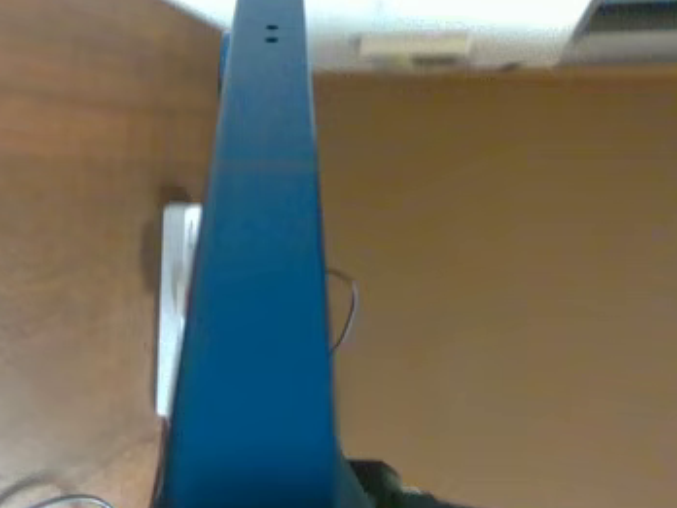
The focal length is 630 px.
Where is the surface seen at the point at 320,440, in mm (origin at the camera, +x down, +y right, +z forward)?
(19, -2, 65)

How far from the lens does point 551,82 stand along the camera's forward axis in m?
0.893

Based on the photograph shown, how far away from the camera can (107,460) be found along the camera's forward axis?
528 millimetres

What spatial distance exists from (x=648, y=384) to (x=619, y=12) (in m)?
0.489

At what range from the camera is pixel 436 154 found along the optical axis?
36.89 inches

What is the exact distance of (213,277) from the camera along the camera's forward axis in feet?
0.257

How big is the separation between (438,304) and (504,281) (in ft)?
0.324

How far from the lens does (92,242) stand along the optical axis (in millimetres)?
482

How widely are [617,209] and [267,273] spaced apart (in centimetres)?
88.9

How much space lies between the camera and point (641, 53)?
0.868 metres

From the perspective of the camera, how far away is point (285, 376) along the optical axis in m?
0.070

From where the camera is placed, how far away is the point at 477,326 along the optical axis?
93.5cm

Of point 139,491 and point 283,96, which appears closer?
point 283,96

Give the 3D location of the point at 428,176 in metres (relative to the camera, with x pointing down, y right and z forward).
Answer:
(-0.115, 0.130, 0.941)

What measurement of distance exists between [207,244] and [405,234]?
0.880m

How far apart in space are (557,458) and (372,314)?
0.322 meters

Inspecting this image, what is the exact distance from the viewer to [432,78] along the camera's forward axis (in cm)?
93.5

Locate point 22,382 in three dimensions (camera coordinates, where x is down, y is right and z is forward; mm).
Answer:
(88, -217, 417)

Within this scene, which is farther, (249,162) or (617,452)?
(617,452)

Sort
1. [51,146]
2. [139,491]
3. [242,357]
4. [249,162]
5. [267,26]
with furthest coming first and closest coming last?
[139,491], [51,146], [267,26], [249,162], [242,357]

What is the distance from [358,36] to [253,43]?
2.105ft

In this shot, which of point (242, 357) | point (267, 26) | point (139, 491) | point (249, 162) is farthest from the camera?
point (139, 491)

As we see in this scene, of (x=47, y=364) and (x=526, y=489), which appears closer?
(x=47, y=364)
